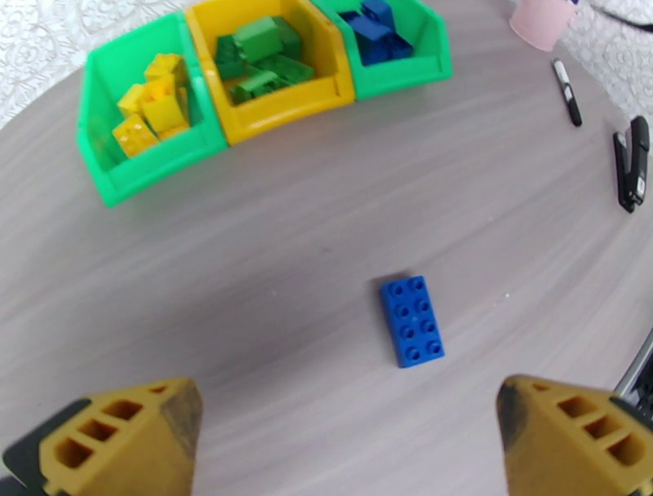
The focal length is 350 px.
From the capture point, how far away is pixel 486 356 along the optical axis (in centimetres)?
24.7

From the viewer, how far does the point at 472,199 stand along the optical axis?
11.73 inches

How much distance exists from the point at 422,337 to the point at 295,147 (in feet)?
0.64

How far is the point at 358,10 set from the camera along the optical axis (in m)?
0.37

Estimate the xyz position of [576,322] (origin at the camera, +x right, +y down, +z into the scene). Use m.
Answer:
(0.229, 0.083, 0.262)

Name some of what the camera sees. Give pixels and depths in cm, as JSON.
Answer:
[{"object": "black-and-white marker pen", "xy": [566, 91], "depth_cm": 37.7}]

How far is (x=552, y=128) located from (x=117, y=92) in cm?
52.7

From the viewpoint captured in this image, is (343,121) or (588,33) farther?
(588,33)

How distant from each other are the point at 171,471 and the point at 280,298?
185 millimetres

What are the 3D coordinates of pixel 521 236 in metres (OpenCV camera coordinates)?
(0.169, -0.001, 0.289)

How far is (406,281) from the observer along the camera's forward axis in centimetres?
24.6

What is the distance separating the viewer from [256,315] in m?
0.24

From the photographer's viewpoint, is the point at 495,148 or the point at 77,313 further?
the point at 495,148

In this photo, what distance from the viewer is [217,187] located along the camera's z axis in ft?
0.92

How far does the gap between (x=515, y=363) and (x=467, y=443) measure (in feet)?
0.26

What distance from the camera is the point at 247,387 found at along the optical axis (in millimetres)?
224

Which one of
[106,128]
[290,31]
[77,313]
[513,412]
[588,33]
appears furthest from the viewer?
[588,33]

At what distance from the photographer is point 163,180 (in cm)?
27.7
